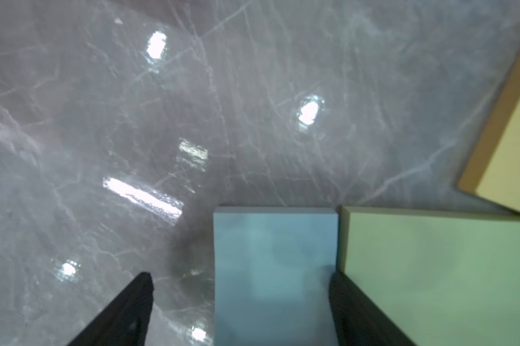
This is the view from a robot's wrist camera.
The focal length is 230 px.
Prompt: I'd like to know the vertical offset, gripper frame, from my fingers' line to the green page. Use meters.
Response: 0.008 up

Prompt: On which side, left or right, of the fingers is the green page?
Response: right

